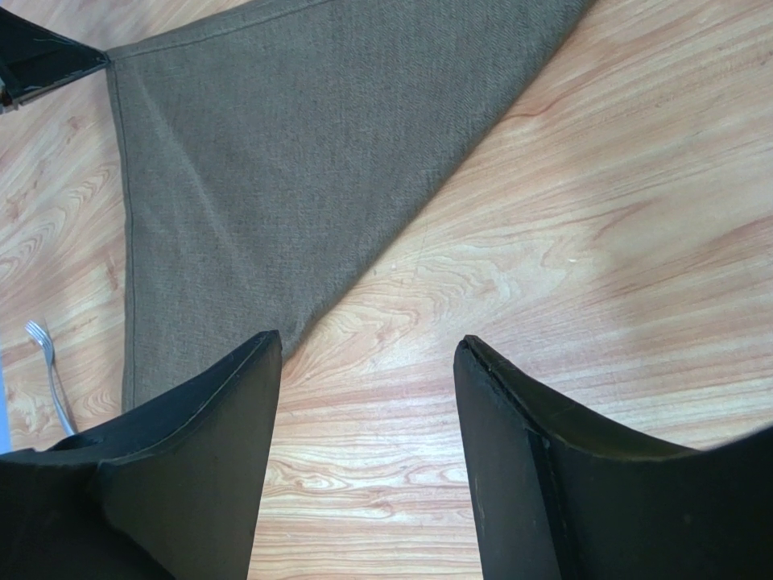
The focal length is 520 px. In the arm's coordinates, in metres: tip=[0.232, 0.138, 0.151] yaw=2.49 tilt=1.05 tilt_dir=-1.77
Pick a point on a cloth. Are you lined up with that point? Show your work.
Cloth: at (307, 107)
Where the gripper would land if lowered vertically: (536, 324)
Offset right in the picture ≈ -0.153 m
Offset up in the picture ≈ 0.143 m
Picture right, in the arm's axes = (cos(yaw), sin(yaw)) = (cos(2.49), sin(2.49)) = (-0.795, 0.606)
Picture up, in the arm's axes = (-sin(yaw), cos(yaw)) = (-0.606, -0.795)
Move = offset right × picture right + offset up × picture up = -0.153 × (-0.795, 0.606) + 0.143 × (-0.606, -0.795) = (0.035, -0.206) m
Goal = tip + move = (0.232, 0.138) + (0.035, -0.206) = (0.267, -0.068) m
Distance to move = √(0.035² + (-0.206)²) = 0.209 m
Lined up (within 0.02 m)? 0.209 ≥ 0.02, so no
